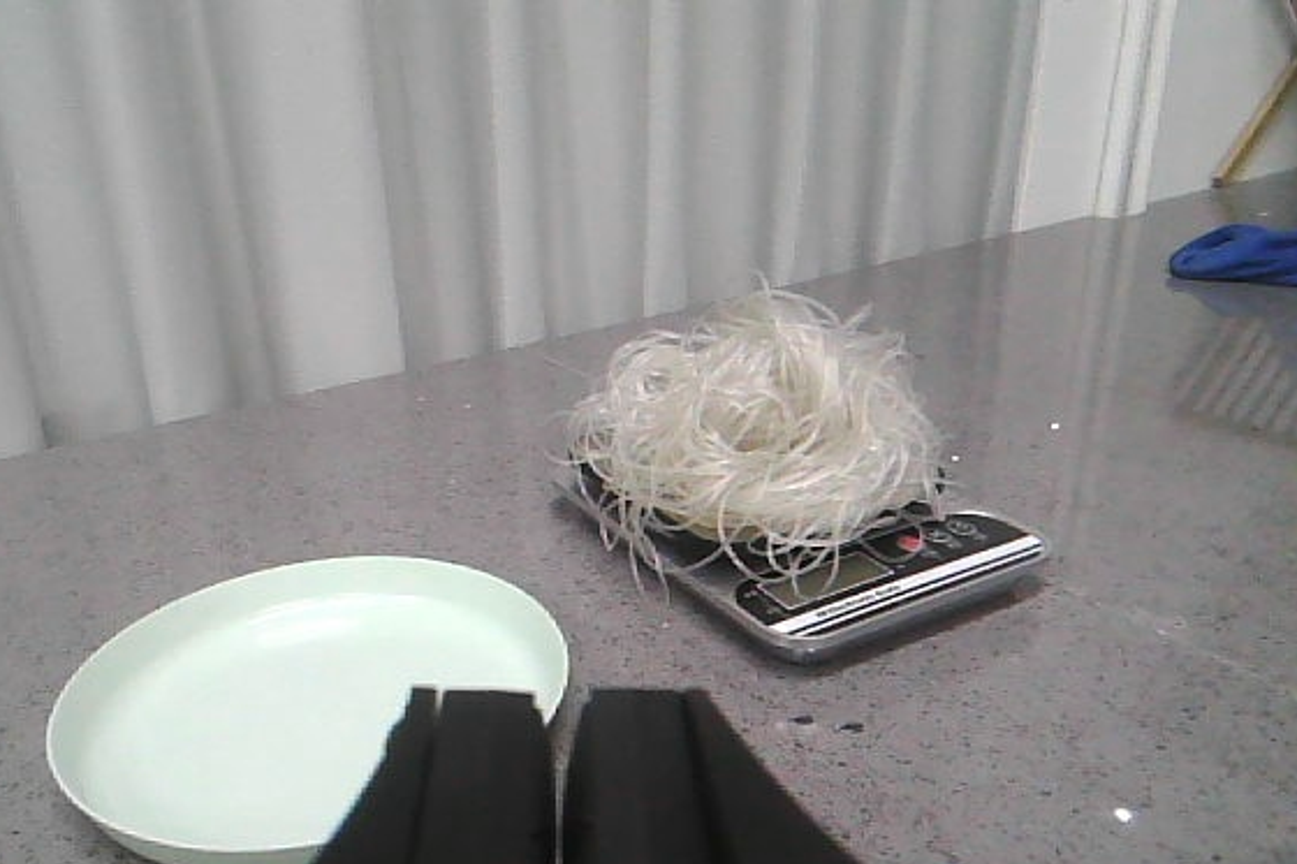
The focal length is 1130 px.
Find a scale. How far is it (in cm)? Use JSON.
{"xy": [920, 566], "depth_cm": 47.2}
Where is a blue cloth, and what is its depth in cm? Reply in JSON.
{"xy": [1240, 253], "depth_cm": 92.1}
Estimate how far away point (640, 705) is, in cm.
11.1
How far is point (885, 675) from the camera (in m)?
0.439
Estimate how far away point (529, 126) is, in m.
0.822
